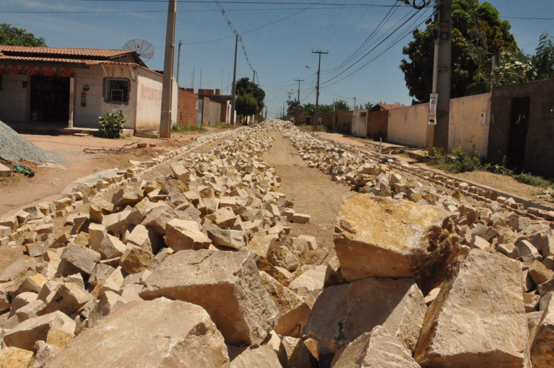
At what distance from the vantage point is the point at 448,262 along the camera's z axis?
10.0 ft

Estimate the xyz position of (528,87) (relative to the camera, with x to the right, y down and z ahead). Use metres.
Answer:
(6.70, -2.58, 12.43)

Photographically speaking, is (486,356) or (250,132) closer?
(486,356)

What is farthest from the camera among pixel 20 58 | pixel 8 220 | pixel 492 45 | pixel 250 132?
pixel 250 132

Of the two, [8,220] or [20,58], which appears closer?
[8,220]

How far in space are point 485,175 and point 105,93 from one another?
581 inches

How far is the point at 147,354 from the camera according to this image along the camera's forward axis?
6.31 ft

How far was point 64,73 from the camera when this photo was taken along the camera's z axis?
18.8m

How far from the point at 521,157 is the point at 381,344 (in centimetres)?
1292

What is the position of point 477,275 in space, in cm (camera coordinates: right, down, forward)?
(108, 49, 253)

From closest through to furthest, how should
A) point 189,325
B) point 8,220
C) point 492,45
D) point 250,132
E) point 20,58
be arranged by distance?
point 189,325, point 8,220, point 20,58, point 492,45, point 250,132

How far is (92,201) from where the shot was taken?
18.0ft

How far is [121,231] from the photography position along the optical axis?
4.99 metres

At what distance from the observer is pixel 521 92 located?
1282cm

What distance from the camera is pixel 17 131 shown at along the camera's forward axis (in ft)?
57.0

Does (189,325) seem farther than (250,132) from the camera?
No

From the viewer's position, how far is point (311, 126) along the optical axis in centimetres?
6204

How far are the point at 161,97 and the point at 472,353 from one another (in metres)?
21.4

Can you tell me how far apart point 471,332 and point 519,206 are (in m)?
6.78

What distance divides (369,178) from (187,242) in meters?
6.35

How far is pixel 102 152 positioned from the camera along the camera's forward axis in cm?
1339

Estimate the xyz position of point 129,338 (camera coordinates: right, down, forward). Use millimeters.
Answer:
(-632, 665, 2061)

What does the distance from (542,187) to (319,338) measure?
30.6 ft
